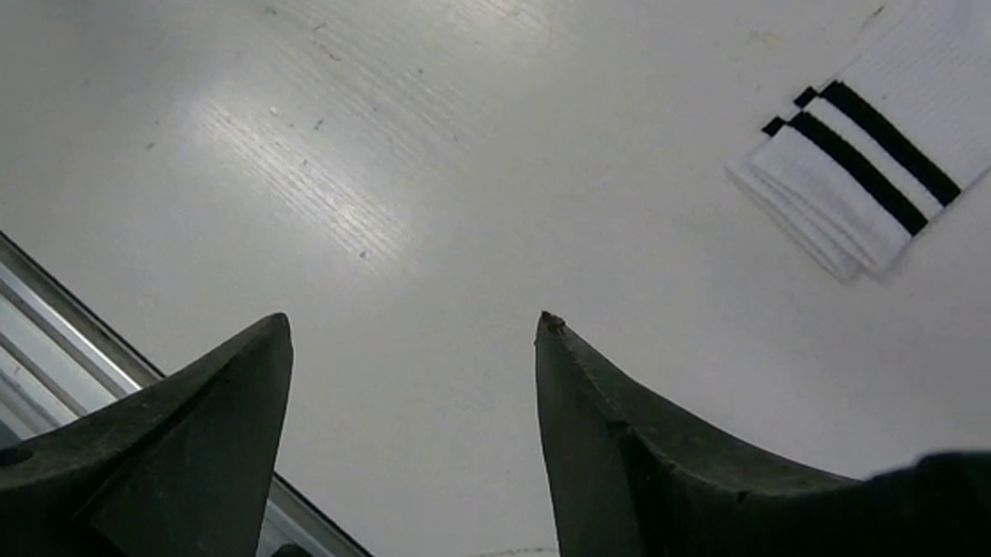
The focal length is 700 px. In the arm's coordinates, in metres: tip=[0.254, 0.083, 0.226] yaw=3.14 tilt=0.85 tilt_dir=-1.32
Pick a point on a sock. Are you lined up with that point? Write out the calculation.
Sock: at (878, 150)
Going straight down, the gripper lands at: (544, 256)
Offset right in the image ≈ 0.148 m
Offset up in the image ≈ 0.051 m
Image right, in the arm's axes = (cos(yaw), sin(yaw)) = (cos(3.14), sin(3.14)) = (-1.000, 0.002)
Image up, in the arm's axes = (-sin(yaw), cos(yaw)) = (-0.002, -1.000)
Move = offset right · image right + offset up · image up = 0.148 · (-1.000, 0.002) + 0.051 · (-0.002, -1.000) = (-0.148, -0.051) m
New position = tip + move = (0.254, 0.083) + (-0.148, -0.051) = (0.106, 0.032) m
Length of the move = √((-0.148)² + (-0.051)²) = 0.157 m
Lined up (within 0.02 m)? 0.157 ≥ 0.02, so no
